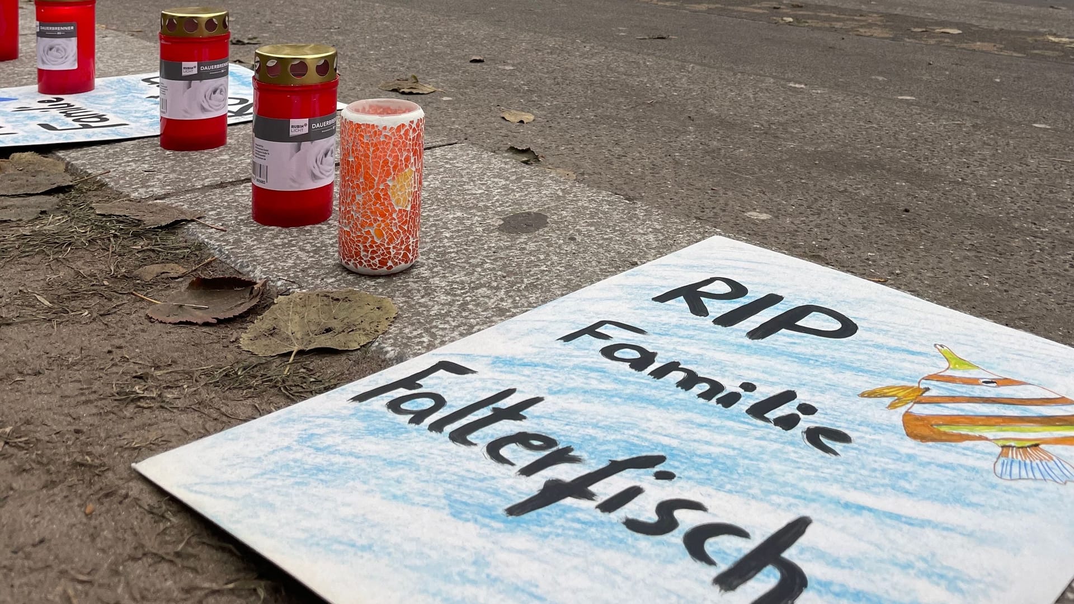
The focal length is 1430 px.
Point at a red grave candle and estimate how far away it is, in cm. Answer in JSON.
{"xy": [293, 135], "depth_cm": 112.6}
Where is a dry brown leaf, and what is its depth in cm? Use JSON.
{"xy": [319, 322], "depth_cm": 104.2}
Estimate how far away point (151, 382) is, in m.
0.967
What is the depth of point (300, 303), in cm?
106.0
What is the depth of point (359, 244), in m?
1.094
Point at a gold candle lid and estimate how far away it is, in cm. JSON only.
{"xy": [295, 64], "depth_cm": 110.4}
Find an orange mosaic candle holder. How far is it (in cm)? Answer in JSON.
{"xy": [380, 185], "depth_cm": 107.3}
